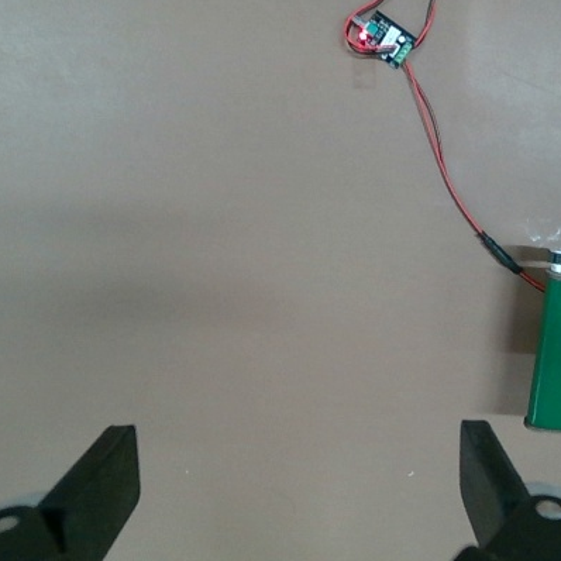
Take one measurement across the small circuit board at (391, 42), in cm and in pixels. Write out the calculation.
True size ≈ 5.2 cm
Endpoints: (364, 24), (408, 54)
Size in pixels = √((408 − 364)² + (54 − 24)²) = 53 px
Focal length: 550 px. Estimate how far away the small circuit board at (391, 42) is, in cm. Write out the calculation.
Distance = focal length × true size / size in pixels = 550 × 5.2 / 53 = 54.0 cm
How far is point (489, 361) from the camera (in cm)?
59.2
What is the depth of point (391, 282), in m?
0.58
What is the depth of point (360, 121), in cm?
55.0
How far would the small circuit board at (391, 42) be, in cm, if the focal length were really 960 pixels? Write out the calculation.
Distance = focal length × true size / size in pixels = 960 × 5.2 / 53 = 94.2 cm
